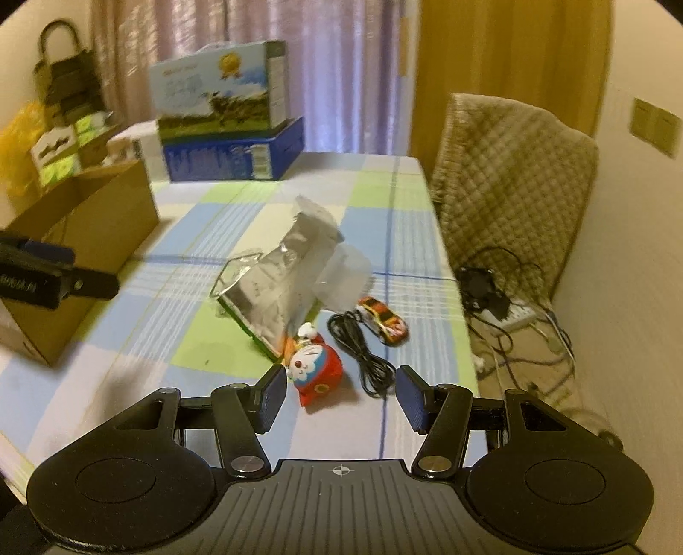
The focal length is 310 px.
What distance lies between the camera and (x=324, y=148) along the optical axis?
1559 mm

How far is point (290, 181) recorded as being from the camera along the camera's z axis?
62.0cm

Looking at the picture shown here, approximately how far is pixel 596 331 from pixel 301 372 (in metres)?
0.750

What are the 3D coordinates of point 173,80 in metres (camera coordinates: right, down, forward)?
(-0.344, -0.440, 0.477)

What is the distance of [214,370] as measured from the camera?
0.300 m

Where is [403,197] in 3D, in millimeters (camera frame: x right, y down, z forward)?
(118, -183, 574)

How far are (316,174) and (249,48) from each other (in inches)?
12.15

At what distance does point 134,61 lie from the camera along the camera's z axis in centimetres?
121.2

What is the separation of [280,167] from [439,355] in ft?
1.663

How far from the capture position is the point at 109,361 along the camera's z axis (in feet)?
0.970

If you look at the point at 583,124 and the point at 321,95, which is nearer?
the point at 583,124

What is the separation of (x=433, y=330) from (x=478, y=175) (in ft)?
1.662

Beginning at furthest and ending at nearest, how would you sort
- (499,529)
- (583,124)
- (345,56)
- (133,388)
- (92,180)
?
(345,56) → (583,124) → (92,180) → (133,388) → (499,529)

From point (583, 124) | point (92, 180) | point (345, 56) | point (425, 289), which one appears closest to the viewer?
point (425, 289)

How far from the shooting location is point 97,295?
0.166 m

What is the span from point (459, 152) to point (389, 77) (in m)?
0.902

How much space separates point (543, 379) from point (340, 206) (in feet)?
2.017

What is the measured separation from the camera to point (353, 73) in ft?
4.113

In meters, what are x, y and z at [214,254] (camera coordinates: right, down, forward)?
(-0.186, -0.060, 0.444)

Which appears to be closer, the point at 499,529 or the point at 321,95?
the point at 499,529

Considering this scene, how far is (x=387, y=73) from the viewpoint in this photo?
1213mm

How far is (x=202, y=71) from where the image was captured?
0.467 metres

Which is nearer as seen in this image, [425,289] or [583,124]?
[425,289]
